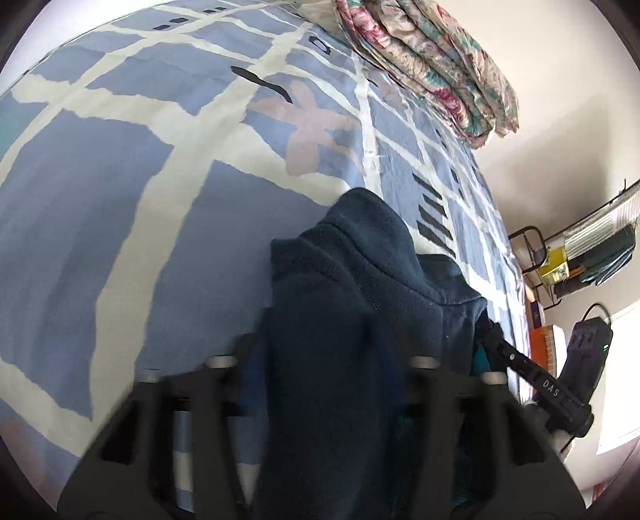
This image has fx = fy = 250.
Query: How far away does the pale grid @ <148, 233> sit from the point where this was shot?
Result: About 10.2 cm from the camera.
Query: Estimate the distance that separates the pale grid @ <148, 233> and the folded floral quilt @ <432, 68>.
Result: Roughly 79.9 cm.
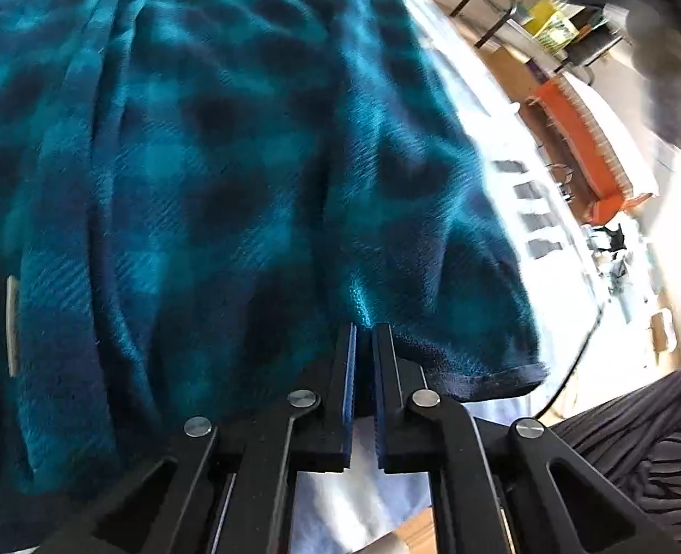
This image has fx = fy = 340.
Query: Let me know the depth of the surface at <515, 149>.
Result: Somewhere near 32.8 cm.
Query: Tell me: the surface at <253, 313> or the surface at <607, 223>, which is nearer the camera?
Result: The surface at <253, 313>, it seems.
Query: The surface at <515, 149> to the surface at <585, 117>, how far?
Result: 142.7 cm or so.
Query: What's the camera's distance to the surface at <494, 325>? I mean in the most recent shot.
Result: Roughly 14.9 cm.
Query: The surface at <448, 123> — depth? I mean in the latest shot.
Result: Roughly 19.1 cm from the viewpoint.
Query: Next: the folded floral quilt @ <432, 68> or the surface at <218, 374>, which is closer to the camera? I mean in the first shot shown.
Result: It looks like the surface at <218, 374> is nearer.
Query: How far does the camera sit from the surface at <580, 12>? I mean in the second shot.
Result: 135.4 cm or so.
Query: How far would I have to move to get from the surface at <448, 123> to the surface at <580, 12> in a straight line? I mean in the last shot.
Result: They're about 263.7 cm apart.
